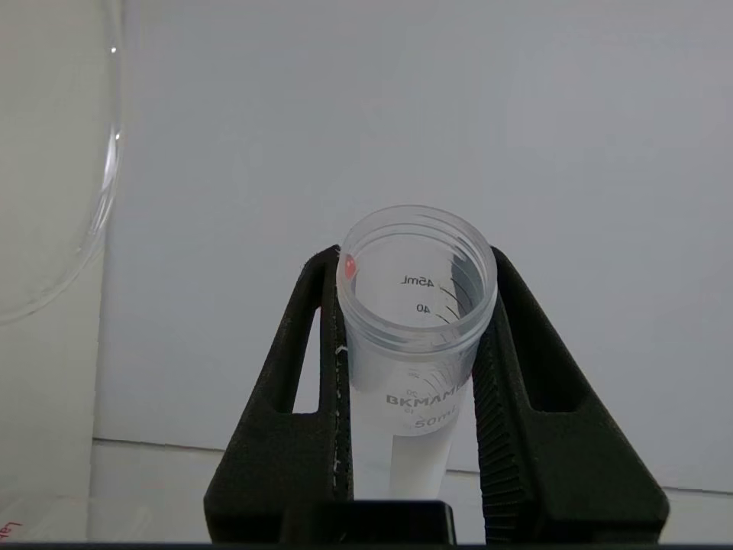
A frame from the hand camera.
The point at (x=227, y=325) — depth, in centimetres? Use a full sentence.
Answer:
From the viewpoint of this photo, the point at (x=227, y=325) is 34.9cm away.
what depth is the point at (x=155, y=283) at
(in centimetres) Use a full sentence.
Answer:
The camera is separated from the point at (x=155, y=283) by 34.6cm.
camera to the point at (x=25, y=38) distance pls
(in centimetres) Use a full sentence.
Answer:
The camera is separated from the point at (x=25, y=38) by 23.5cm.
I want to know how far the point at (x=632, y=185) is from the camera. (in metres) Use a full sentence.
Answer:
In this image, the depth of the point at (x=632, y=185) is roughly 0.351m.
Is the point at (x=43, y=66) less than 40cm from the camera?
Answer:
Yes.
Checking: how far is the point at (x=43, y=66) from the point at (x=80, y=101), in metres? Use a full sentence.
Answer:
As the crow flies, the point at (x=43, y=66) to the point at (x=80, y=101) is 0.037m.
